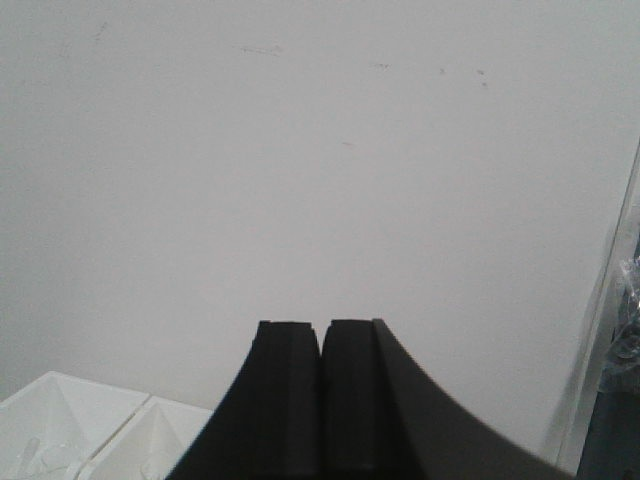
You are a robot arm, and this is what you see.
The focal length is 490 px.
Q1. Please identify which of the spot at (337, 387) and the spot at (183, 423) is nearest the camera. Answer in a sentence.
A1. In the comparison between the spot at (337, 387) and the spot at (183, 423), the closer to the camera is the spot at (337, 387).

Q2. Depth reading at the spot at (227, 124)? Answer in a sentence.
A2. The depth of the spot at (227, 124) is 74.2 centimeters.

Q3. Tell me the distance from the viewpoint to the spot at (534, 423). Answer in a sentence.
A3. Relative to the camera, the spot at (534, 423) sits at a depth of 73.3 centimeters.

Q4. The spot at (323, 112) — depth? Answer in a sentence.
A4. The depth of the spot at (323, 112) is 72.6 centimeters.

